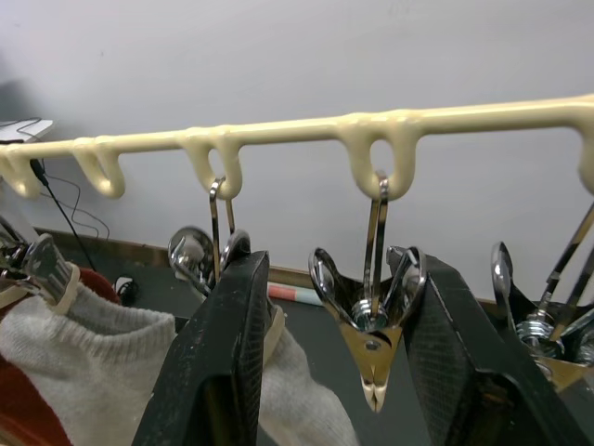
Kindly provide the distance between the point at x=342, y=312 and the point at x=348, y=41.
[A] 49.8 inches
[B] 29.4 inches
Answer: [B] 29.4 inches
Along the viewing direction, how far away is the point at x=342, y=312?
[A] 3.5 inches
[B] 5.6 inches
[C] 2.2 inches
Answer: [A] 3.5 inches
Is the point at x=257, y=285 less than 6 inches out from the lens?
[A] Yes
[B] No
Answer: [A] Yes
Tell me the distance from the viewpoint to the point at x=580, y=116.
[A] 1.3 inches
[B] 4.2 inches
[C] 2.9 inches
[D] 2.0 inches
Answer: [C] 2.9 inches
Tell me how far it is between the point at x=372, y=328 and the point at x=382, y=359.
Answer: 0.9 inches.
